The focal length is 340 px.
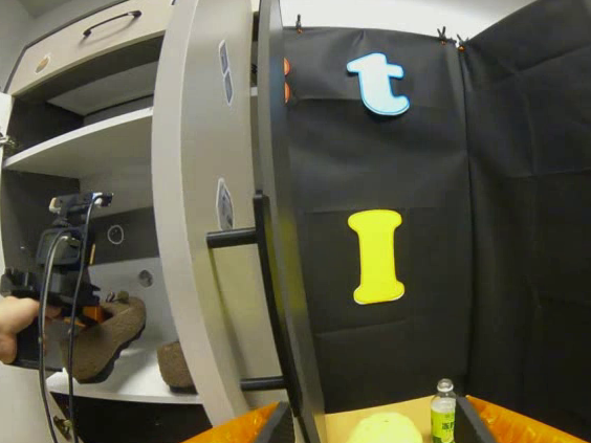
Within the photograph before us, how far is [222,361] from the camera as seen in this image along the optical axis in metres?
0.16

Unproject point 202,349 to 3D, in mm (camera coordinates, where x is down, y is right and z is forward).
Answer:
(69, -48, 150)

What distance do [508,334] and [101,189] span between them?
4.192 feet

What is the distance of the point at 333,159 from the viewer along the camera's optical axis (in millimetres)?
1060

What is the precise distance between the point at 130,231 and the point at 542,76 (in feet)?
3.86

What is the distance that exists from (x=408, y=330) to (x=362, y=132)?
0.78m

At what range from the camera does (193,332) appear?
0.493 feet

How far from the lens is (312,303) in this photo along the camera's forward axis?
102.6 centimetres

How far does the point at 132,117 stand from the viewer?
43.9 cm

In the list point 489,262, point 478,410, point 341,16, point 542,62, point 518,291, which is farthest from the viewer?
point 341,16

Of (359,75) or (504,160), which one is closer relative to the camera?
(504,160)

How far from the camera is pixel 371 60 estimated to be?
1077 mm

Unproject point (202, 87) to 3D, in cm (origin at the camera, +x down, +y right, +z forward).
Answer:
(-9.3, -6.0, 18.8)

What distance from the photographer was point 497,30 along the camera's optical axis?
0.86 meters

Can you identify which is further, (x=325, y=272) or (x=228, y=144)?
(x=325, y=272)

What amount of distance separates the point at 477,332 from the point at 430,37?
1354mm

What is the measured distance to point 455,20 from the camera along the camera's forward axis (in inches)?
45.03

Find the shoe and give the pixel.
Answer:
(107, 338)
